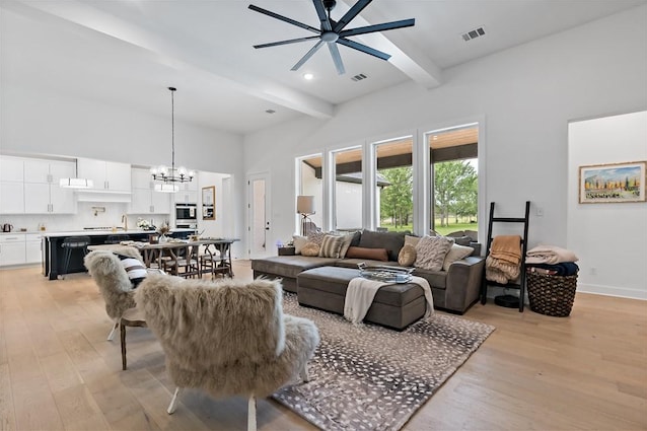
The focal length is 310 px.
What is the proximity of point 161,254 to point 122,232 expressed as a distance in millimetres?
2213

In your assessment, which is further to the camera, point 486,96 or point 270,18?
point 486,96

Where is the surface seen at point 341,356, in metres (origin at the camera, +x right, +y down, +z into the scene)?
(0.14, 1.13, 2.46)

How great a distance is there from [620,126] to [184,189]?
10346mm

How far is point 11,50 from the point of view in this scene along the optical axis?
13.1ft

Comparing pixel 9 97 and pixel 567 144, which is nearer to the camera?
pixel 567 144

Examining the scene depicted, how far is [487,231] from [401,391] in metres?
3.09

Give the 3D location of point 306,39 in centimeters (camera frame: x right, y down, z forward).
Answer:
(-16, -164, 285)

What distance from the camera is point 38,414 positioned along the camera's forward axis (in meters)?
1.81

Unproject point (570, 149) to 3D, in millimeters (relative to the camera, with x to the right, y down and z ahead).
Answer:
(4032, -1076, 4992)

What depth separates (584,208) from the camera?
4833mm

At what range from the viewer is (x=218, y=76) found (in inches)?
168

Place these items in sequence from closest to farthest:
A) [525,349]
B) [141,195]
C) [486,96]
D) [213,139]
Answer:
[525,349] → [486,96] → [213,139] → [141,195]

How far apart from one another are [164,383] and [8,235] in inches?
310

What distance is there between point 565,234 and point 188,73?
567 centimetres

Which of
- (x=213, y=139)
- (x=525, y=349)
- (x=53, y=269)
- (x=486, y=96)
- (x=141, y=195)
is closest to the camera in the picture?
(x=525, y=349)

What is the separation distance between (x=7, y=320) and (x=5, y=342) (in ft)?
2.68

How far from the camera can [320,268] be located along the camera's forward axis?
13.1ft

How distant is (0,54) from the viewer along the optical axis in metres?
4.07

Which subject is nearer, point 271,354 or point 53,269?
point 271,354

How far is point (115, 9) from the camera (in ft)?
10.5

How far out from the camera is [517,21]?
11.7 feet

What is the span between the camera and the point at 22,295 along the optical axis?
4.56 metres
